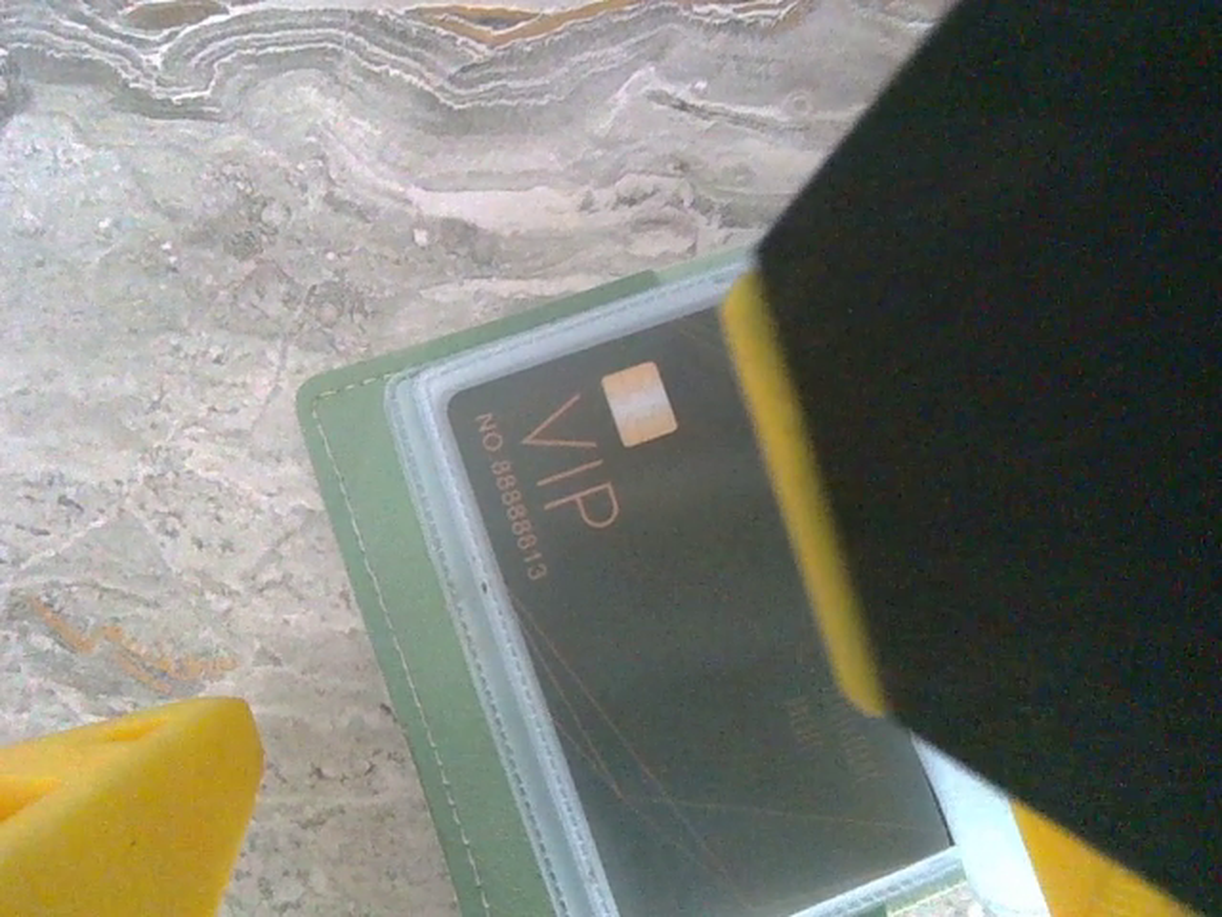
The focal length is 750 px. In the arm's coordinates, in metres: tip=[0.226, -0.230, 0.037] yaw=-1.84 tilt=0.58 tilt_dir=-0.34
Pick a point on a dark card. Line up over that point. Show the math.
Dark card: pixel (739, 793)
Going straight down, the gripper lands at: (626, 719)
Error right in the image ~ 0.017 m
Error up in the image ~ -0.011 m
Image right, in the arm's axes = (cos(yaw), sin(yaw)) = (cos(-1.84), sin(-1.84)) = (-0.266, -0.964)
Image up, in the arm's axes = (-sin(yaw), cos(yaw)) = (0.964, -0.266)
Move = error right * image right + error up * image up = 0.017 * (-0.266, -0.964) + (-0.011) * (0.964, -0.266) = (-0.015, -0.013) m
New position = tip + move = (0.226, -0.230) + (-0.015, -0.013) = (0.211, -0.243) m
Length of the move = sqrt((-0.015)**2 + (-0.013)**2) = 0.01985 m
Lined up to begin with (within 0.02 m)? 0.01985 < 0.02, so yes
